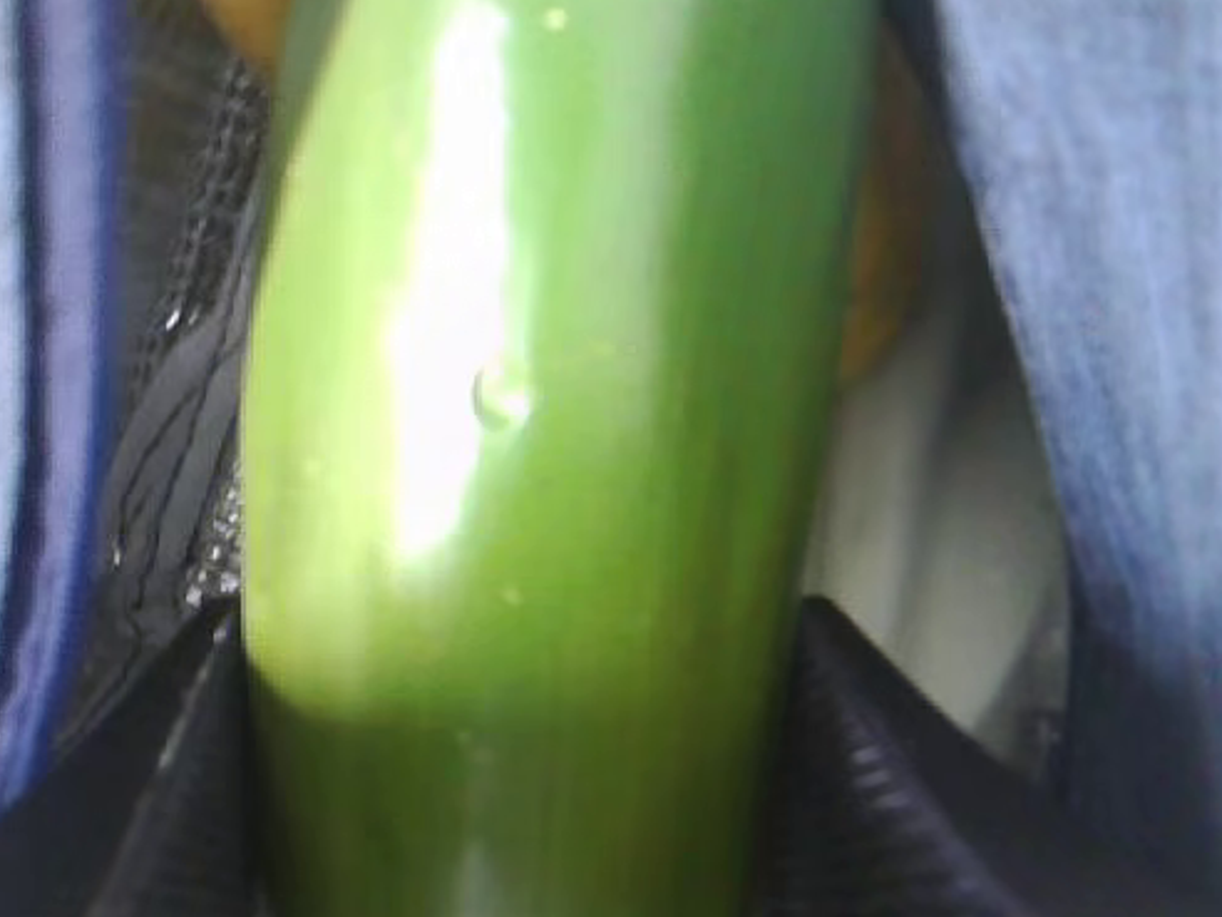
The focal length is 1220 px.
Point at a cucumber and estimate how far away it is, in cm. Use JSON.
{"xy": [570, 125], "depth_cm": 8.1}
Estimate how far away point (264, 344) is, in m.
0.096
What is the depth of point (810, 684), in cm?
9.8
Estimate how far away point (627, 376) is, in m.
0.084
